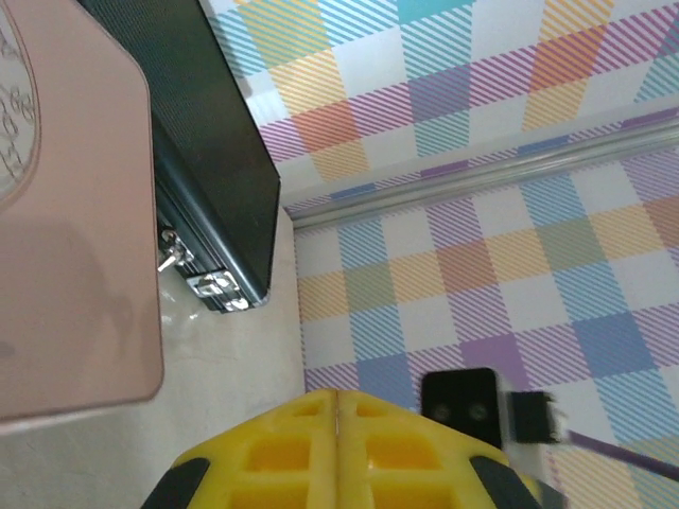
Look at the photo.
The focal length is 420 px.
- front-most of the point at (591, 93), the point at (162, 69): The point at (162, 69)
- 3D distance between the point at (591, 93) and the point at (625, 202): 20 centimeters
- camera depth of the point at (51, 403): 13 centimeters
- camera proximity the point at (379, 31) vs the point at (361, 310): The point at (379, 31)
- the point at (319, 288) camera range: 79 centimeters
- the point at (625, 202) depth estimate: 71 centimeters
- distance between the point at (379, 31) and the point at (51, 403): 52 centimeters
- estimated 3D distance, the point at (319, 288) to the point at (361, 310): 9 centimeters
